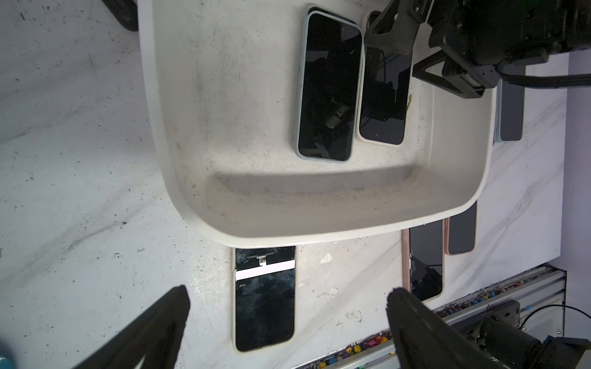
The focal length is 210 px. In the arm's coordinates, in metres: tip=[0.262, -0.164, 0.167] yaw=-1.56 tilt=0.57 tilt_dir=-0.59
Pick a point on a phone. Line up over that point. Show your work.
Phone: at (263, 267)
Spot straight below the gripper: (260, 250)
Gap right in the picture ~ 0.018 m
Gap up in the picture ~ -0.041 m
Picture right, in the arm's axes = (cos(yaw), sin(yaw)) = (cos(-1.56), sin(-1.56)) = (0.011, -1.000)
Picture up, in the arm's axes = (-sin(yaw), cos(yaw)) = (1.000, 0.011)
Move = gap right * picture right + gap up * picture up = 0.018 * (0.011, -1.000) + (-0.041) * (1.000, 0.011) = (-0.041, -0.018) m
Target = tip + move = (0.262, -0.164) + (-0.041, -0.018) = (0.221, -0.182) m
Distance to move = sqrt((-0.041)**2 + (-0.018)**2) = 0.045 m
Already lined up (within 0.02 m)? 0.045 >= 0.02, so no
